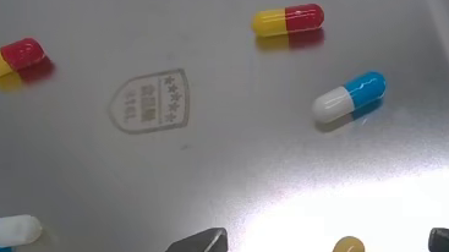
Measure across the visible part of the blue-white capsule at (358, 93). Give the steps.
Physical size ~ 2.0 cm
Opposite edges: (313, 114), (384, 81)
Size in the image = sqrt((384 - 313)**2 + (114 - 81)**2) = 78 px
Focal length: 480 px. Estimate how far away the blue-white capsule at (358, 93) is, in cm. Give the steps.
Depth = focal length * physical size / size in the image = 480 * 2.0 / 78 = 12.3 cm
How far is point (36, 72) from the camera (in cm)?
14.6
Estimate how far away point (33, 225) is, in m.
0.12
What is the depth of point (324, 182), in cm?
11.9
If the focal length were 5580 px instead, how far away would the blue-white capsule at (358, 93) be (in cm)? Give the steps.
Depth = focal length * physical size / size in the image = 5580 * 2.0 / 78 = 143.1 cm
